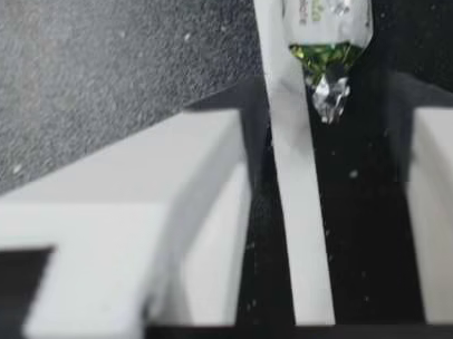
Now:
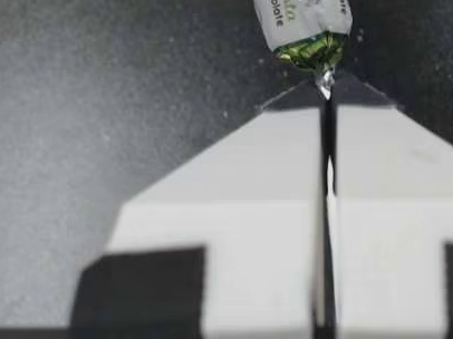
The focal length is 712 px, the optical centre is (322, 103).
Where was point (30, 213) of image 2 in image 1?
out of view
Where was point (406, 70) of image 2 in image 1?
out of view
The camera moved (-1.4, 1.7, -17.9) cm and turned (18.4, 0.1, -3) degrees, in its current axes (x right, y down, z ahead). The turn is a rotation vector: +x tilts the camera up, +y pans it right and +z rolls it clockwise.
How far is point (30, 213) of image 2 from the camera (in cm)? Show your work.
Match in image 1: out of view, so can't triangulate
Estimated depth ≈ 33.3 cm
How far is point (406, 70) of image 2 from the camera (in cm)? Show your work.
Match in image 1: out of view, so can't triangulate
Estimated depth ≈ 34.0 cm
